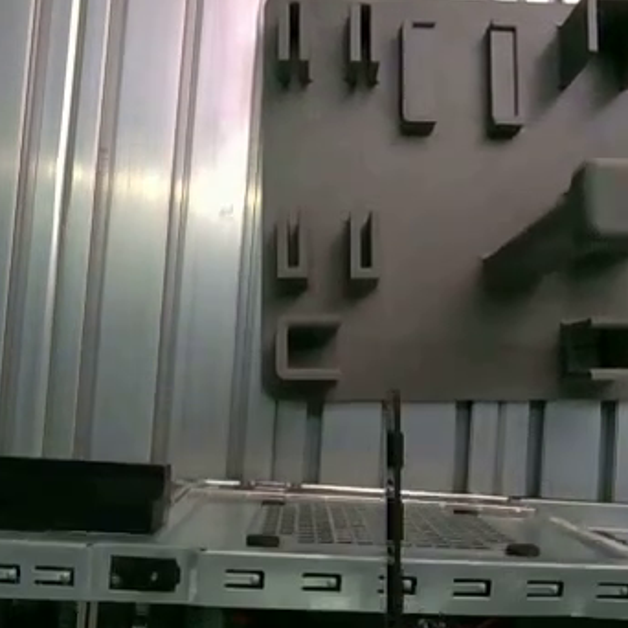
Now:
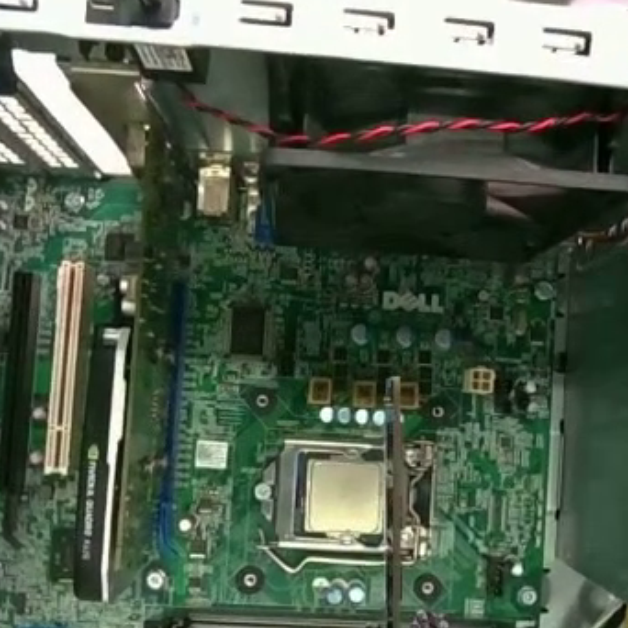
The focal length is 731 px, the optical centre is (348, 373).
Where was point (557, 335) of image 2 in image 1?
hidden
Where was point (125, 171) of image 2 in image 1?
hidden
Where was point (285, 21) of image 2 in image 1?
[258, 583]
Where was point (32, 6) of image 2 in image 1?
[69, 581]
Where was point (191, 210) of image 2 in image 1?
hidden
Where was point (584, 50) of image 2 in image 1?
[485, 592]
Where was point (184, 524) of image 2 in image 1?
out of view
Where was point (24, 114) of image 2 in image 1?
hidden
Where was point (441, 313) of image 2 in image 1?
hidden
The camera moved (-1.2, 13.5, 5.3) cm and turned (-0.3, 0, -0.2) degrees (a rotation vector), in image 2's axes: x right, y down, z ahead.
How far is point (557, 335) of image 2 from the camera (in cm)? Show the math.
Same point in image 1: hidden, so can't triangulate
Depth ≈ 32.9 cm
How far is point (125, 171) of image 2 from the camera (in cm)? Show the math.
Same point in image 1: hidden, so can't triangulate
Depth ≈ 29.8 cm
